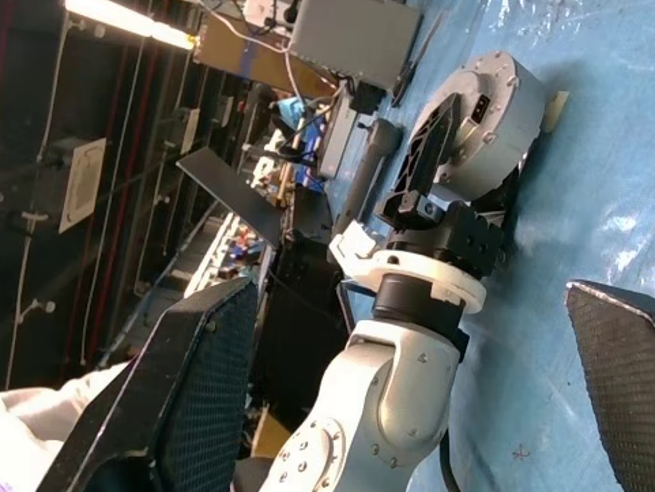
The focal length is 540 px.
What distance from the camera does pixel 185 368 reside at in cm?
7.0

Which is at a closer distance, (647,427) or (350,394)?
(647,427)

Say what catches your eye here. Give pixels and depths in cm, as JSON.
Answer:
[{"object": "drum", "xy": [485, 123], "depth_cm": 28.6}]

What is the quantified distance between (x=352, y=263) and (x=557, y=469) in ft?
0.495

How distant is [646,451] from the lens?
73 millimetres

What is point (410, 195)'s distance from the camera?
275 millimetres

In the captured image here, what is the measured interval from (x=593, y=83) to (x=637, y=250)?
10.5cm

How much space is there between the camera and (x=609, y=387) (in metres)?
0.084

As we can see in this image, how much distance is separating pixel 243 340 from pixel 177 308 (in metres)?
0.014

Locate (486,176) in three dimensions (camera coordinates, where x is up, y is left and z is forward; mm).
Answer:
(38, -89, 293)

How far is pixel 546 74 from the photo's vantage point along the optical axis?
0.311 meters

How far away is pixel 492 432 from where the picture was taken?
255 mm

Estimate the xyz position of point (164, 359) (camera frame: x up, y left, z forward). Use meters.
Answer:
(-0.015, 0.021, 0.072)

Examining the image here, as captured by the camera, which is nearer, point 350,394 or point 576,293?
point 576,293

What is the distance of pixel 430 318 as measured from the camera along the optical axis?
0.263m

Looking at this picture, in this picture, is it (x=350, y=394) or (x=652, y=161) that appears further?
(x=350, y=394)

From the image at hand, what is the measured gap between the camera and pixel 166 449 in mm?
64

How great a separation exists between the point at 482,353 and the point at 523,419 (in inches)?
2.27
